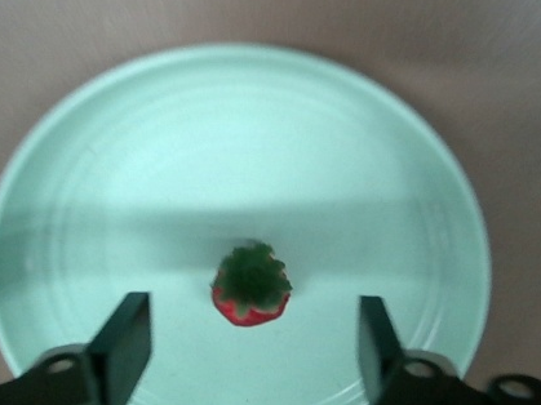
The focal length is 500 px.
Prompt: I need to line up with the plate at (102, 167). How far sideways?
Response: Left: 64 mm

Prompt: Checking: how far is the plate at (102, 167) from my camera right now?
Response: Approximately 204 mm

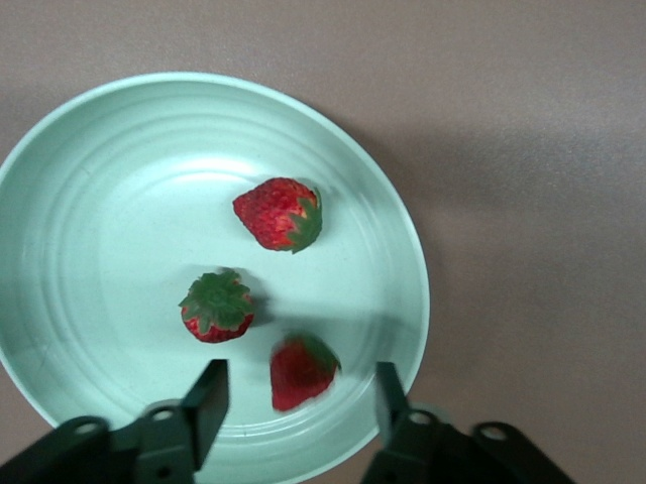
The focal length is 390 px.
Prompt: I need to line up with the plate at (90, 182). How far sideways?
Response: Left: 96 mm

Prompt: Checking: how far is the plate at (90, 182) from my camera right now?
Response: Approximately 175 mm

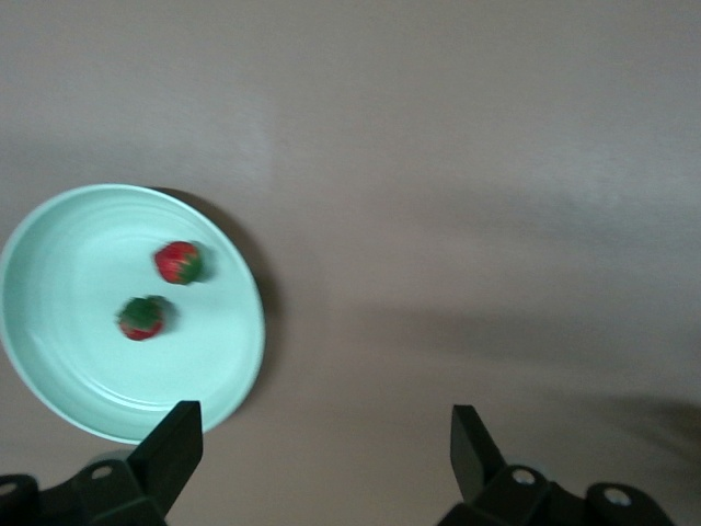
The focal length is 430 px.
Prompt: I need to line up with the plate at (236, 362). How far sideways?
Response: Left: 80 mm

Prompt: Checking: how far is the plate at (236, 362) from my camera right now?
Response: Approximately 323 mm

